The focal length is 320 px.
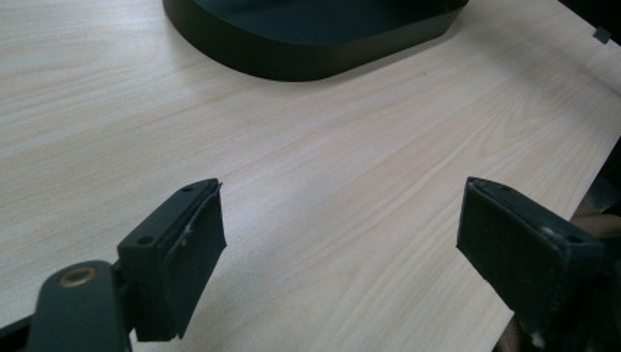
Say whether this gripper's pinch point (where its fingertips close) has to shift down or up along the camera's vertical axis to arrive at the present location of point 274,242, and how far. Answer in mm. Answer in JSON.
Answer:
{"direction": "down", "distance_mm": 24}

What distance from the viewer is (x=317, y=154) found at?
0.18 m

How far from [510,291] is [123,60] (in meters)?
0.20

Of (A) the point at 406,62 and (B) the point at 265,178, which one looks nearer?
(B) the point at 265,178

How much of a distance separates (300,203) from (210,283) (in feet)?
0.19

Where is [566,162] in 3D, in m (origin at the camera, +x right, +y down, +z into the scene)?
(0.207, -0.012, 0.256)

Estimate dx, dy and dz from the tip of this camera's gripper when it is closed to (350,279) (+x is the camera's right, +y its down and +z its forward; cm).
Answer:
(0.9, 4.2, 3.8)

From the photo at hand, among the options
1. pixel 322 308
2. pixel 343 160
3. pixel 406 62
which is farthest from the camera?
pixel 406 62

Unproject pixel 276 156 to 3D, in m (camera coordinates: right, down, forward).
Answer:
(-0.019, -0.011, 0.175)

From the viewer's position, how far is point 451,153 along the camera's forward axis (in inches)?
8.63

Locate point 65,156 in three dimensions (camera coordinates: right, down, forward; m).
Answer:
(-0.110, -0.009, 0.141)

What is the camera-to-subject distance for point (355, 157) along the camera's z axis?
191 millimetres

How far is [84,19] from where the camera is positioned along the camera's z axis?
0.599 feet

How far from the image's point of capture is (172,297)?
0.07 m

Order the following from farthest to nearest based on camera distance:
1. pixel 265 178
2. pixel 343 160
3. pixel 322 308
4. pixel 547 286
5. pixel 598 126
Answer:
pixel 598 126
pixel 343 160
pixel 265 178
pixel 322 308
pixel 547 286

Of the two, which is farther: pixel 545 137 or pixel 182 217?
pixel 545 137

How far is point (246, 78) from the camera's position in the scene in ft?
0.65

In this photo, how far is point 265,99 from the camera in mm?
194

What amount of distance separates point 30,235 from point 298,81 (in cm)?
15.8

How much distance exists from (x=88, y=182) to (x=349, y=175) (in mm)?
128

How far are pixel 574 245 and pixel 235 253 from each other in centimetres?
11.9

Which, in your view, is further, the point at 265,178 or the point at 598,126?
the point at 598,126

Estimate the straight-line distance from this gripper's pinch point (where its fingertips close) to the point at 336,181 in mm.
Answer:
65

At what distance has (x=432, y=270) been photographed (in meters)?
0.17

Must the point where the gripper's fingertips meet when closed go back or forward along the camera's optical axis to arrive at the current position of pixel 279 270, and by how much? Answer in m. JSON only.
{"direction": "forward", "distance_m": 0.030}

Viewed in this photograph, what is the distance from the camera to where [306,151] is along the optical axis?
18.3 cm

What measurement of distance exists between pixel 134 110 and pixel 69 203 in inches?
2.19
